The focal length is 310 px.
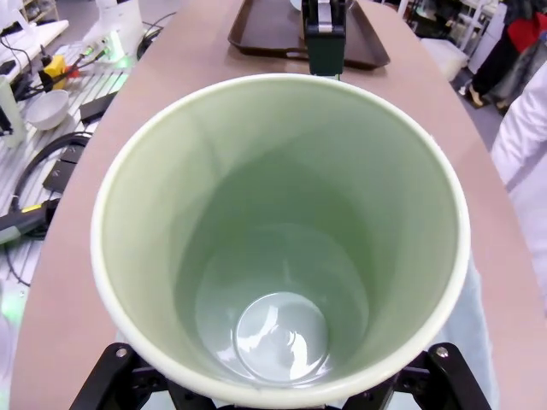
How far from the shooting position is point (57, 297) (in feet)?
0.79

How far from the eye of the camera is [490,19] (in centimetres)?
208.4

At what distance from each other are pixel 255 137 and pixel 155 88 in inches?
14.75

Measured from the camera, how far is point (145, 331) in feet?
0.22

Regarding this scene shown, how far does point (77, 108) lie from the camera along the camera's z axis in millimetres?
597

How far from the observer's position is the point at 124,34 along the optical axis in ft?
2.12

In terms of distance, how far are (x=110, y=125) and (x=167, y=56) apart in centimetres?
18.7

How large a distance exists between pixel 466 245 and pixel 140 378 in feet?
0.35

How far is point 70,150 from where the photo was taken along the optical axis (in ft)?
1.66

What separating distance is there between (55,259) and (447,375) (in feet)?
1.10

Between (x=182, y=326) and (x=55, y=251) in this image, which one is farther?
(x=55, y=251)

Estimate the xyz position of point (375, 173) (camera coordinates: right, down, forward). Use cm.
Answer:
(3.8, -1.5, 11.5)

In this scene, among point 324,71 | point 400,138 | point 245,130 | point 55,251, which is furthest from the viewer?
point 55,251

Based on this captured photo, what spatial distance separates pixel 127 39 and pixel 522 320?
977mm

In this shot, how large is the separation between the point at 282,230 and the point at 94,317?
0.666ft

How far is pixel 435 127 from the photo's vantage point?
0.42 m

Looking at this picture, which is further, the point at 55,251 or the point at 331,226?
the point at 55,251

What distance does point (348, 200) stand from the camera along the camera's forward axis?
0.13m

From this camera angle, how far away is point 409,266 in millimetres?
102

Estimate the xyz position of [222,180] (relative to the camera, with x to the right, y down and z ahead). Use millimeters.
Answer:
(-24, -13, 131)

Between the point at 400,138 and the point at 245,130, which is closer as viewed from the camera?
the point at 400,138

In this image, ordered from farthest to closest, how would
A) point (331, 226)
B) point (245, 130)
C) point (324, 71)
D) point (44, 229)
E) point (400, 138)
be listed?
point (44, 229) → point (324, 71) → point (331, 226) → point (245, 130) → point (400, 138)

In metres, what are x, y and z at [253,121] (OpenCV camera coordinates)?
(-0.009, -0.035, 0.118)
